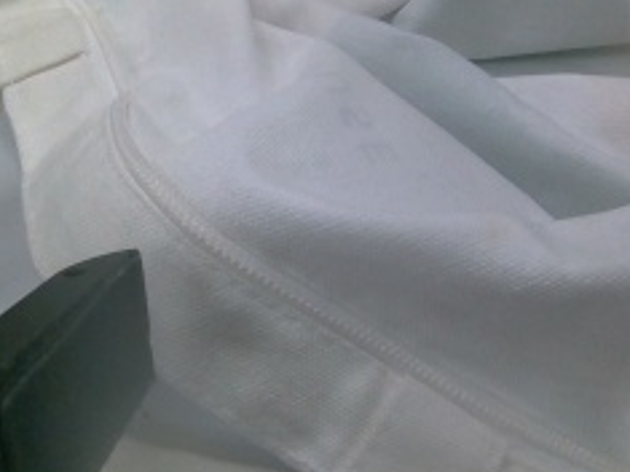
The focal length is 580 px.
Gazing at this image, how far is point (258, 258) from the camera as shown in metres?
0.096

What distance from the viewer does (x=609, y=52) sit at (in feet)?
0.733

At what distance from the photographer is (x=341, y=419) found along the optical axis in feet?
0.313

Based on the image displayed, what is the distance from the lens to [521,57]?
23.0cm

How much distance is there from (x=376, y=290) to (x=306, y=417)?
2.4 cm

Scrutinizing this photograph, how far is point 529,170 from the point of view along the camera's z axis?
16.7 cm

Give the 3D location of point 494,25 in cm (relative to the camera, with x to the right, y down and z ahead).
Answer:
(7.1, -8.3, 22.4)

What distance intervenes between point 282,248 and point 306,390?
0.024 metres

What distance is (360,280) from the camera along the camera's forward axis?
9.4cm

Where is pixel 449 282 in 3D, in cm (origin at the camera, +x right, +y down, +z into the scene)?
(2.2, 0.8, 9.5)

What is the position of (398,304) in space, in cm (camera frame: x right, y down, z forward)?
(1.4, 1.1, 9.6)

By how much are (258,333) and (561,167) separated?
0.367 feet

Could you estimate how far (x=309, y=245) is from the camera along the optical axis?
0.307 ft

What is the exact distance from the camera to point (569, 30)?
22.1 centimetres

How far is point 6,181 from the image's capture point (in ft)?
0.831
